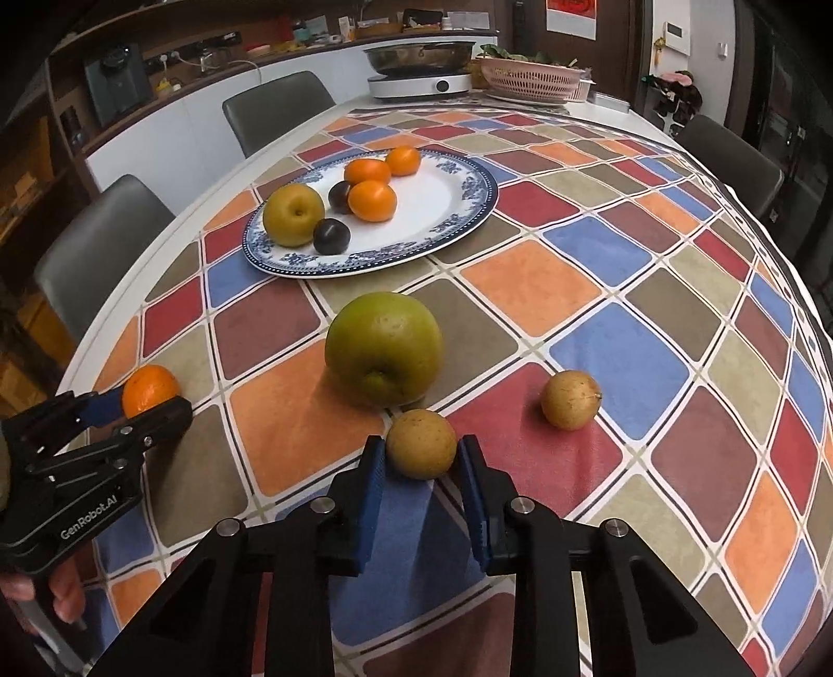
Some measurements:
- Estimate the camera's range to the blue-rimmed plate at pixel (452, 193). Give it in m.
- The distance between the lens and the blue-rimmed plate at pixel (452, 193) is 0.240 meters.
- Looking at the picture, what's the actual width of the big green apple at pixel (383, 349), in m?
- Side to side, the width of the big green apple at pixel (383, 349) is about 0.047 meters.
- which is nearer, the orange at pixel (371, 200) or the small brown round fruit at pixel (571, 396)
- In this photo, of the orange at pixel (371, 200) and the small brown round fruit at pixel (571, 396), the one closer to the camera is the small brown round fruit.
- What's the z-distance of the big green apple at pixel (383, 349) from the camera, in m?
- From the lens, the big green apple at pixel (383, 349) is about 0.115 meters away.
